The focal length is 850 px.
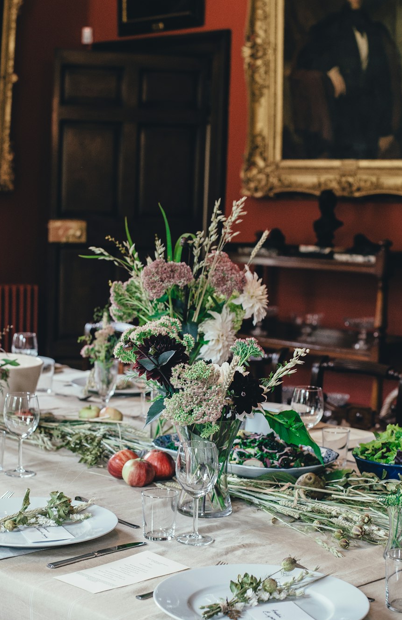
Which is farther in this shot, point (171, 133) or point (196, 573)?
point (171, 133)

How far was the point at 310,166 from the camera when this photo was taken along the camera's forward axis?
15.4 feet

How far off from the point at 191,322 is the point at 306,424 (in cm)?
44

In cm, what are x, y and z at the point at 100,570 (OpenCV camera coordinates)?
(-16, 41, 132)

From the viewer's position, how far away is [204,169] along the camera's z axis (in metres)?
5.27

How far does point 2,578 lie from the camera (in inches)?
51.2

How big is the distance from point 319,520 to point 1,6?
15.0 feet

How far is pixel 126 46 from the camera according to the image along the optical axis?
564 centimetres

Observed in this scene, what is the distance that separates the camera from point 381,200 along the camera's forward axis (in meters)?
4.45

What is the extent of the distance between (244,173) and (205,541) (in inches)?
147

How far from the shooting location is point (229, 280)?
185cm

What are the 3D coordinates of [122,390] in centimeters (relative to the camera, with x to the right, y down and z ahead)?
(-27, 28, 291)

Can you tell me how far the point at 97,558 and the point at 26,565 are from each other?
0.11 metres

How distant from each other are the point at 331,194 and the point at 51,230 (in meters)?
1.71

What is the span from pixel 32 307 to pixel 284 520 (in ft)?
13.6

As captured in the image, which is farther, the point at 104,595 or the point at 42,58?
the point at 42,58

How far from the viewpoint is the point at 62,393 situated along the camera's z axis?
280 centimetres

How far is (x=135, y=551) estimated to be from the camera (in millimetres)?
1417

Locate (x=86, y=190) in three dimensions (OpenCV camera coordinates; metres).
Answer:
(-0.70, -0.73, 5.18)

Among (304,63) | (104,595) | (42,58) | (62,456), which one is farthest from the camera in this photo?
(42,58)

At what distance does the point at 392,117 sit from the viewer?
435cm

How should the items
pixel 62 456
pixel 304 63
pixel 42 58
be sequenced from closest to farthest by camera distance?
pixel 62 456
pixel 304 63
pixel 42 58
